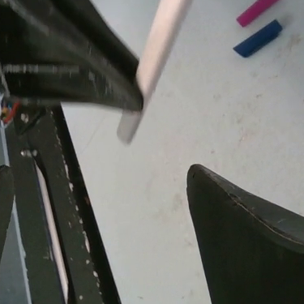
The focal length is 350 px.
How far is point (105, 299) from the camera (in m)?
0.362
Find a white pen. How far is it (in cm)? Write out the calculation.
Location: (164, 24)
Endpoints: (149, 32), (174, 41)
Size in the image = sqrt((174 - 149)^2 + (41 - 32)^2) = 27 px
True size: about 1.2 cm
Depth = focal length * true size / size in the image = 350 * 1.2 / 27 = 15.6 cm
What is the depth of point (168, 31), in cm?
15.4
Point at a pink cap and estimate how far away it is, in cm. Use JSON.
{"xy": [258, 6], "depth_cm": 30.7}
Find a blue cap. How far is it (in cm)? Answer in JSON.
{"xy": [257, 39], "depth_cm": 30.0}
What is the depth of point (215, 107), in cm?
32.5
